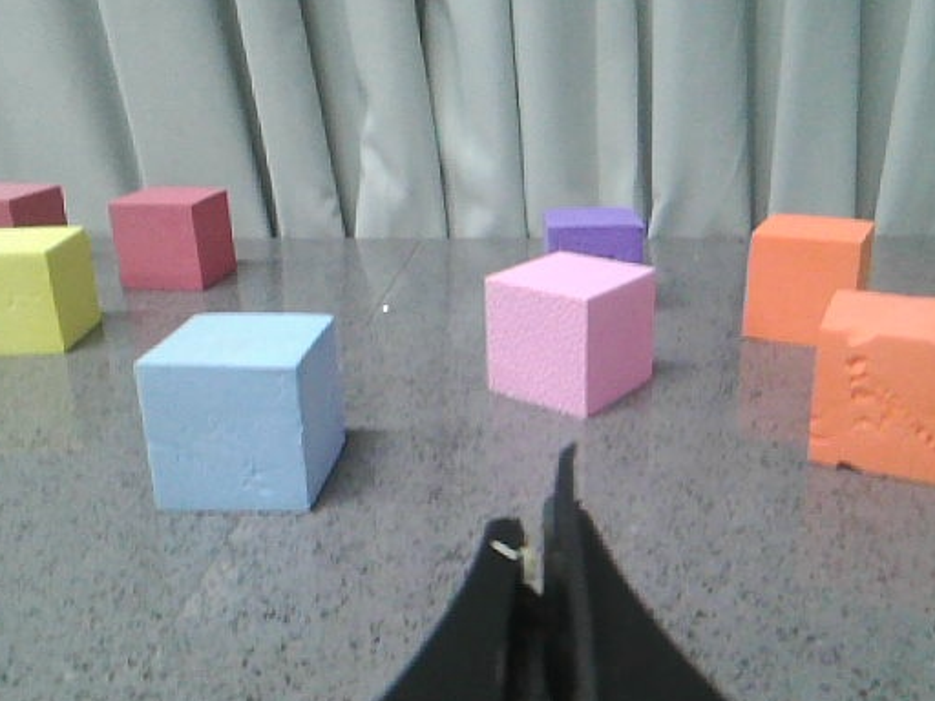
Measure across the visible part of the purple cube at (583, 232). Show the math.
True size ≈ 5.9 cm
Opposite edges: (546, 230), (642, 236)
Apparent size = √((642 − 546)² + (236 − 230)²) = 96 px
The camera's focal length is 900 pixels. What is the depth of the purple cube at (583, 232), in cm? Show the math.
Distance from the camera = focal length × true size / apparent size = 900 × 5.9 / 96 = 55.3 cm
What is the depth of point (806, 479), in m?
0.364
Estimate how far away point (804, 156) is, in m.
0.737
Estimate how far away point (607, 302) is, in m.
0.414
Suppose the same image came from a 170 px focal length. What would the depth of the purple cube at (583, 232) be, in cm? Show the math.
Distance from the camera = focal length × true size / apparent size = 170 × 5.9 / 96 = 10.4 cm
